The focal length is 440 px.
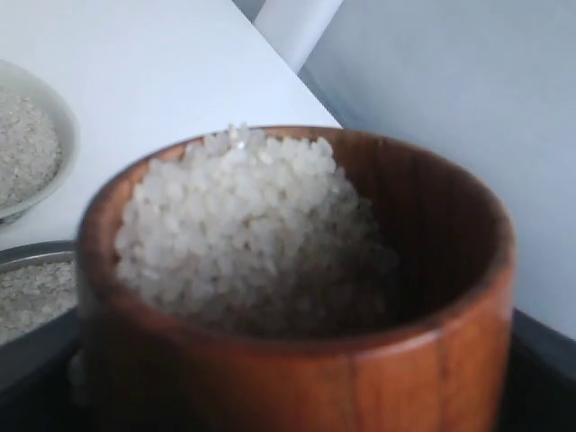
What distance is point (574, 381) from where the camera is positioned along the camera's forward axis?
0.221 ft

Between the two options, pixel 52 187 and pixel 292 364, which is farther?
pixel 52 187

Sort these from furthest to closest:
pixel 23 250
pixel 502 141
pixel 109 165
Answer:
pixel 502 141
pixel 109 165
pixel 23 250

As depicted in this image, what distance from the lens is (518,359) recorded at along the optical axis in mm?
76

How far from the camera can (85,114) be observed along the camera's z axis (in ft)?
1.113

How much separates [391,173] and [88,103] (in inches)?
12.15

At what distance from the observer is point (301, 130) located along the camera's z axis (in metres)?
0.110

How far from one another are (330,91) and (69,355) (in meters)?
0.516

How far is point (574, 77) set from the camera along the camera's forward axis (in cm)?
38.0

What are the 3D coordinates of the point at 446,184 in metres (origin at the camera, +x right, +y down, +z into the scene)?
(0.034, -0.003, 0.095)

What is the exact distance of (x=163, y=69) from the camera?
0.412 meters

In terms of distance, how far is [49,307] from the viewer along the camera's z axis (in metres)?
0.221

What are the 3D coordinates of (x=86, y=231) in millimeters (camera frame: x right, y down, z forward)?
(-33, 6, 74)

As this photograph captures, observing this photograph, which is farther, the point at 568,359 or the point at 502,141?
the point at 502,141

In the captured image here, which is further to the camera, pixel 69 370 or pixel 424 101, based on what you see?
pixel 424 101

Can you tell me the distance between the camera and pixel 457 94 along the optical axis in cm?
45.3

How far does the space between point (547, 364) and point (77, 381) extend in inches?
3.08

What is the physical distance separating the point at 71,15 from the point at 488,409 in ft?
1.448

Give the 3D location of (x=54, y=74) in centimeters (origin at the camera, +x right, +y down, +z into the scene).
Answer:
(-18.2, -9.7, 35.0)

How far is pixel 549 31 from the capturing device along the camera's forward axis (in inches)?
15.08

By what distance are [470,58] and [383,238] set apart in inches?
15.19

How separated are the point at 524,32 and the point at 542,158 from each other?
0.115m

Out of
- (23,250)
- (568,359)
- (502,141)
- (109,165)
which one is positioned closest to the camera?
(568,359)
